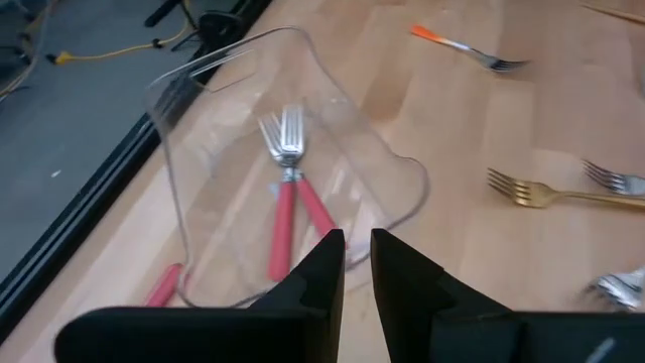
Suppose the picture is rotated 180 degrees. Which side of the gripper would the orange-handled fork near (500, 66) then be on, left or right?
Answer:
Left
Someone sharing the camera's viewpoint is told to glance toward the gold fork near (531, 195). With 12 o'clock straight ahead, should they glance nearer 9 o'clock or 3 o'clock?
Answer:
3 o'clock
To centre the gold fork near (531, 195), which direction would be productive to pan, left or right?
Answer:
Right
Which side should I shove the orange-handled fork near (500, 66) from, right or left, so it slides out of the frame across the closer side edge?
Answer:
Left
